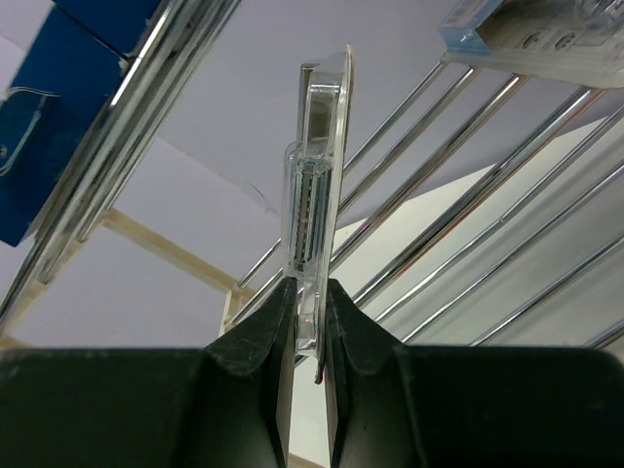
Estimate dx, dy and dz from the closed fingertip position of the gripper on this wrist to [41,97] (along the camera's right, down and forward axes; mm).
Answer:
(-108, -75, 8)

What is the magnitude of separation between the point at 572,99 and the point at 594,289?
205mm

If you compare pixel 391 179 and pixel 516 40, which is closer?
pixel 516 40

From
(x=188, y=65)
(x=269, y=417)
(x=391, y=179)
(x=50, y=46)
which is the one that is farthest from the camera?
(x=391, y=179)

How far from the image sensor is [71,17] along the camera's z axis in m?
0.15

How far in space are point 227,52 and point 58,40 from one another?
1.239 ft

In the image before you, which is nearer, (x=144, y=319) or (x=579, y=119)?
(x=579, y=119)

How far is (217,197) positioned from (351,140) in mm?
302

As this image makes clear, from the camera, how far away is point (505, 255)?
0.39m

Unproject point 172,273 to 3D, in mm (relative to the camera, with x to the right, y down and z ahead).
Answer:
(-236, 70, 656)

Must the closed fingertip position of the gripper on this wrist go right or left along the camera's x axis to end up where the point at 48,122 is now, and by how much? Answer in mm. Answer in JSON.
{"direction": "left", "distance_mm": 112}

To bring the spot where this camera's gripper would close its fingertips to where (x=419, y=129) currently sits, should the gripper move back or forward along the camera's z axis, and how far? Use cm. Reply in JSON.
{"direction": "forward", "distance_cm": 12.6}

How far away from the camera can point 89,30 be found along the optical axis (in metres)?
0.15

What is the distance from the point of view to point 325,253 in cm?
13.2

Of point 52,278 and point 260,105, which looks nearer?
point 52,278

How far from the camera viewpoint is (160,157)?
2.276ft

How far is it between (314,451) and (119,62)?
46.6cm

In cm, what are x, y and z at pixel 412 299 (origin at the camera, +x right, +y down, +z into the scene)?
(12.8, 8.4, 47.8)

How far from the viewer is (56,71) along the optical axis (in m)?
0.16

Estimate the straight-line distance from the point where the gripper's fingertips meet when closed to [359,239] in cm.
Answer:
12.8

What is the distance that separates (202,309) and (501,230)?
0.49 metres

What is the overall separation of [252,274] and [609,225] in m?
0.34

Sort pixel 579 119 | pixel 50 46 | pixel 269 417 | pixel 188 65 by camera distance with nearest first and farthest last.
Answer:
pixel 269 417 < pixel 50 46 < pixel 188 65 < pixel 579 119

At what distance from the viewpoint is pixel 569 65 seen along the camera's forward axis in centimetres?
18.5

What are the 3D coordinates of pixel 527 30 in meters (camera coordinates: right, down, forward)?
(0.133, -0.123, 0.232)

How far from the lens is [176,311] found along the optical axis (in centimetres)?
64.5

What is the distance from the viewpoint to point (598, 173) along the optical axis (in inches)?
14.39
